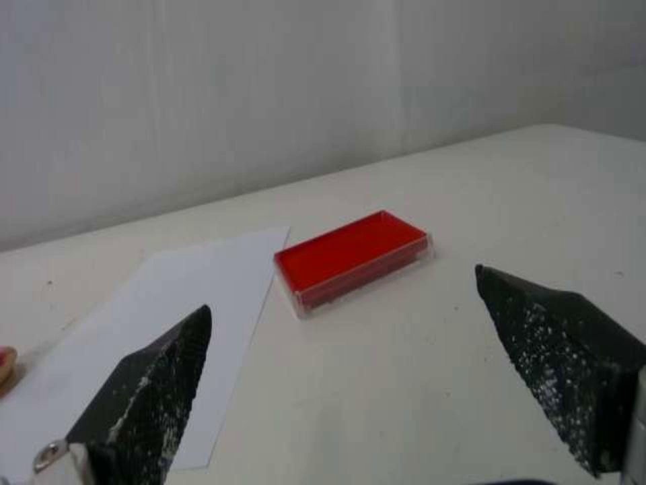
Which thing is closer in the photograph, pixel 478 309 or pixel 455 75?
pixel 478 309

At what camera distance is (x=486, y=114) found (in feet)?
2.14

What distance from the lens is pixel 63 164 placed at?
63.0cm

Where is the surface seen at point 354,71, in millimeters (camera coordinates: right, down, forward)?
(58, -242, 607)

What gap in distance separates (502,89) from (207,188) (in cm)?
60.5

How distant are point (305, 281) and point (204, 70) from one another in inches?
16.16

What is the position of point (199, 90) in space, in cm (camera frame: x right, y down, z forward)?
(-23.2, -21.6, 60.9)

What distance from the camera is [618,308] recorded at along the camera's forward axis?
254 millimetres

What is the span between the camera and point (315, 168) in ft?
2.17

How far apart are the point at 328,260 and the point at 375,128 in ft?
1.08

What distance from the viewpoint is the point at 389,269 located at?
34.8 cm

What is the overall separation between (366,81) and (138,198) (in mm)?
488

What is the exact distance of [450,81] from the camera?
0.62 metres

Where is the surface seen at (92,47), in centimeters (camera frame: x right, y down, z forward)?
(-40.9, -26.2, 57.3)

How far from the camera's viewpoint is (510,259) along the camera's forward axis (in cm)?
33.0

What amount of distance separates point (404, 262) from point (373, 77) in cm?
35.9

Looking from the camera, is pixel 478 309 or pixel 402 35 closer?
pixel 478 309

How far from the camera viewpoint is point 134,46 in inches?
22.71

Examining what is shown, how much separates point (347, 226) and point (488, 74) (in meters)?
0.41

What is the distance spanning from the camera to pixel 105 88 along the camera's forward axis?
1.955 ft
